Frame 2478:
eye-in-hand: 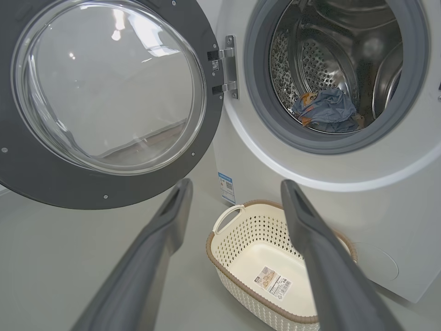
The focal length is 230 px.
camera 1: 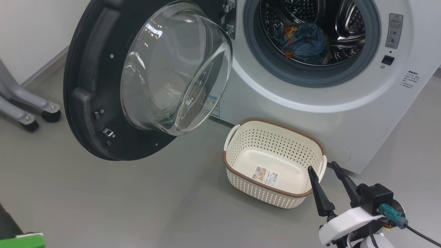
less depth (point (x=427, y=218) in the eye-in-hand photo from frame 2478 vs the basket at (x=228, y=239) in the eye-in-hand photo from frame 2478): point (x=427, y=218) in the eye-in-hand photo from frame 2478
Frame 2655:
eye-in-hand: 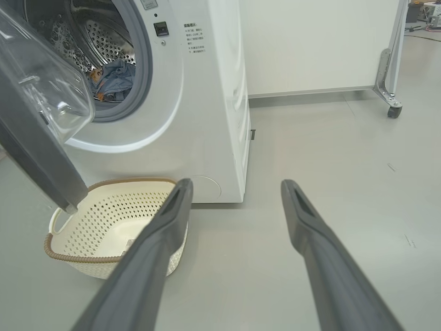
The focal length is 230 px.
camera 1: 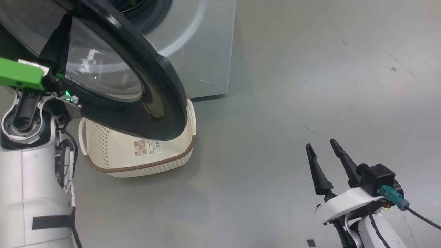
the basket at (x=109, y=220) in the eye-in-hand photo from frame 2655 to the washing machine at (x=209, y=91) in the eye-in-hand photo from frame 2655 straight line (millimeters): 462
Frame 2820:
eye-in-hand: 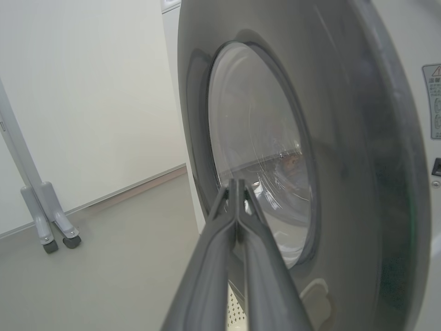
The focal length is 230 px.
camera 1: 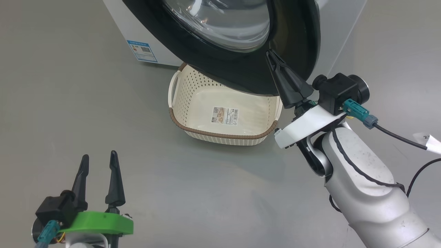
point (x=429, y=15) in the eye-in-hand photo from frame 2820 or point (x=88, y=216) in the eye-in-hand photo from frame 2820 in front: point (x=429, y=15) in the eye-in-hand photo from frame 2820
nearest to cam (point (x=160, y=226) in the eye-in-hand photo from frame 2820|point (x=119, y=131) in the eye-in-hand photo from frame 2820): point (x=160, y=226) in the eye-in-hand photo from frame 2820
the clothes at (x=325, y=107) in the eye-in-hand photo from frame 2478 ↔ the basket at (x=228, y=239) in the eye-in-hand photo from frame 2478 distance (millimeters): 388
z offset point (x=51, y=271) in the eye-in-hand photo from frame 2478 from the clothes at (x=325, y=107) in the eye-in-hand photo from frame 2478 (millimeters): 98
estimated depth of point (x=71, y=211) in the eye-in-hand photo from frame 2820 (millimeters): 1030
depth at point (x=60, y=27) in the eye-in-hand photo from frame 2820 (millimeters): 849
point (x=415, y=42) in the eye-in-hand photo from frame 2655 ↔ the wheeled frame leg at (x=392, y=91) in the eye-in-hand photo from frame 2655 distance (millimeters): 1041
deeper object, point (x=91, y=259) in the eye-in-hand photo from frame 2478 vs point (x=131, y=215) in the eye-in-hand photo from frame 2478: point (x=131, y=215) in the eye-in-hand photo from frame 2478
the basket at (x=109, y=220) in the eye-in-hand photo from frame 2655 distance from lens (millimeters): 630
